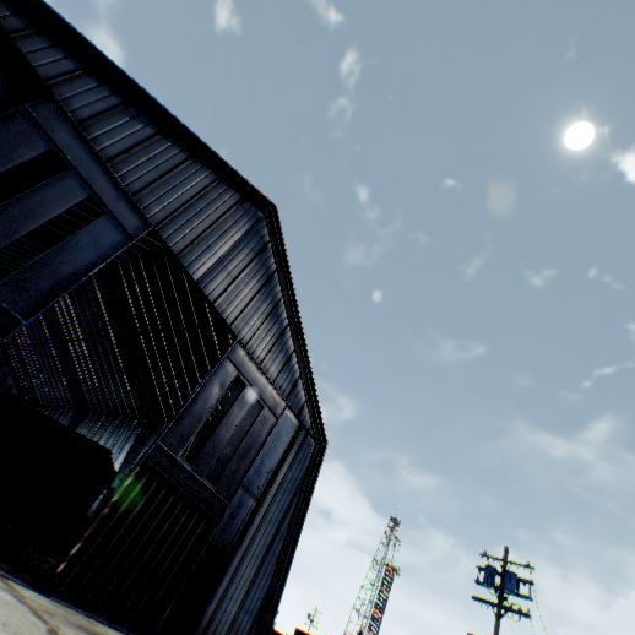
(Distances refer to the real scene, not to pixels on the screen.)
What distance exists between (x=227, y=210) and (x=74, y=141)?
6285mm

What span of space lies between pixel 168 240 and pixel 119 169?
2817mm

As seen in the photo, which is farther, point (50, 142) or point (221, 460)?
point (221, 460)

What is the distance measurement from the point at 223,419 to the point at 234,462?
200cm

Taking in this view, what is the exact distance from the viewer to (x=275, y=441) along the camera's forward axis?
19.0 meters

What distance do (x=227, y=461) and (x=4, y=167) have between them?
12.6m

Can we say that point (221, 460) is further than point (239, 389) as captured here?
No

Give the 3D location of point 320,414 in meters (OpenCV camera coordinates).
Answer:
(0.07, 5.48, 21.51)

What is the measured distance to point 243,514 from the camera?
17.0 m

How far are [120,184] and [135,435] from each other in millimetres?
24979

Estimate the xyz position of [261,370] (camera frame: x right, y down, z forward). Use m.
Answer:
(-2.72, 2.59, 18.48)

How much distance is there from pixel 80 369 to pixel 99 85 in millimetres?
31814

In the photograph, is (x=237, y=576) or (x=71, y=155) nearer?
(x=71, y=155)

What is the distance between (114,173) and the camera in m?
13.8

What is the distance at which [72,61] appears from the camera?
13304 mm

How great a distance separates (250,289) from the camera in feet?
61.1

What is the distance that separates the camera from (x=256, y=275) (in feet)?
62.5

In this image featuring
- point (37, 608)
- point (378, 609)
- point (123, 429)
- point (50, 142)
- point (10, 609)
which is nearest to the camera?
point (10, 609)

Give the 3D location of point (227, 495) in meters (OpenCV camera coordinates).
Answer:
(-3.89, 7.59, 16.23)

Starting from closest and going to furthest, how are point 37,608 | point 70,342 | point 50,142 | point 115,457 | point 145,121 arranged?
point 37,608 < point 50,142 < point 145,121 < point 115,457 < point 70,342

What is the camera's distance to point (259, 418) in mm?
18057

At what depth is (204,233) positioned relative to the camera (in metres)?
16.8

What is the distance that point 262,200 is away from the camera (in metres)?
19.7
